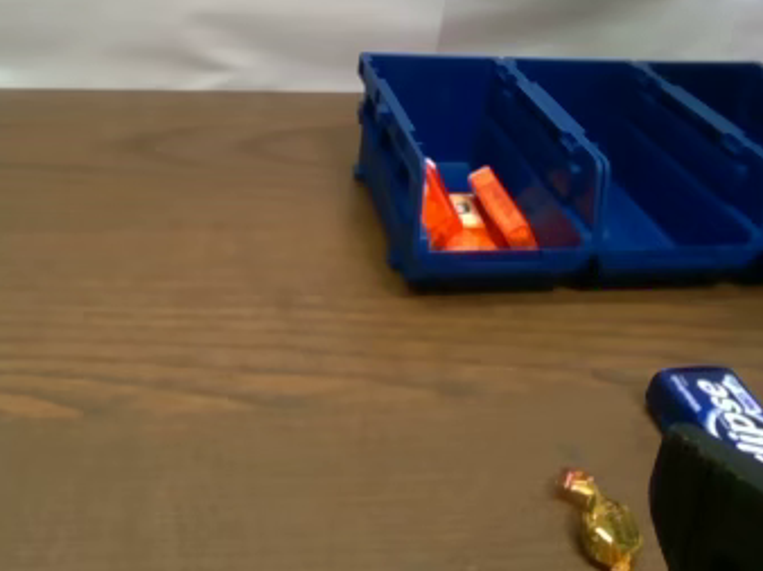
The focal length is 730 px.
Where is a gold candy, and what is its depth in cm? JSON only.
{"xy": [608, 524], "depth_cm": 27.5}
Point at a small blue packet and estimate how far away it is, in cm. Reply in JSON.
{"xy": [698, 396], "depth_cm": 31.6}
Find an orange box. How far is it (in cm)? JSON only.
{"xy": [504, 215], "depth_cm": 42.0}
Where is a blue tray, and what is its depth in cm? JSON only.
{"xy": [685, 170], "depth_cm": 45.1}
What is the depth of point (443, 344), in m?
0.373
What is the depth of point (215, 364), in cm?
35.1
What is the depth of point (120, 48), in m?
0.599
